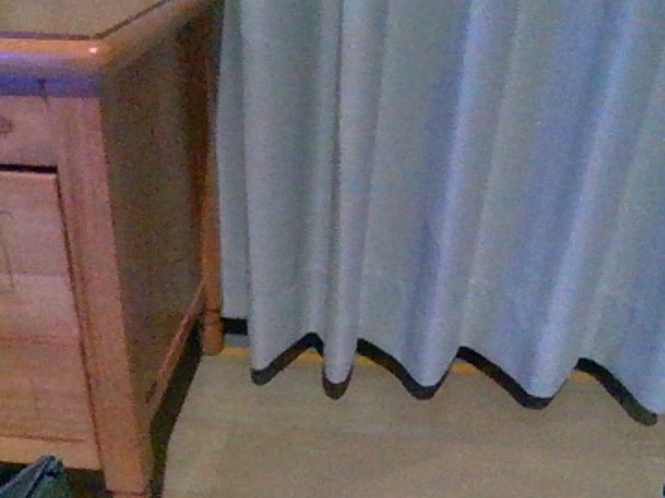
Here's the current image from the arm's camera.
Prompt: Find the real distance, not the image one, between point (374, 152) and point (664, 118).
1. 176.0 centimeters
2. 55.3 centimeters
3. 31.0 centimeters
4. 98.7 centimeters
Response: 3

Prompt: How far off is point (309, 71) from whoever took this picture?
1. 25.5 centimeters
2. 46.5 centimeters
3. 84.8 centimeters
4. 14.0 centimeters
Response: 3

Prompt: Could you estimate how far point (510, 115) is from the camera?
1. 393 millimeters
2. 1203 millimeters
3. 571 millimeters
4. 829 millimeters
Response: 4

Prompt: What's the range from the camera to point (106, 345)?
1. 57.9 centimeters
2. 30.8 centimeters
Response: 1

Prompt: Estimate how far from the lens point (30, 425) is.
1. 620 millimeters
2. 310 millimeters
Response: 1

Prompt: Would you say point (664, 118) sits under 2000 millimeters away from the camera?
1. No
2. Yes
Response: 2

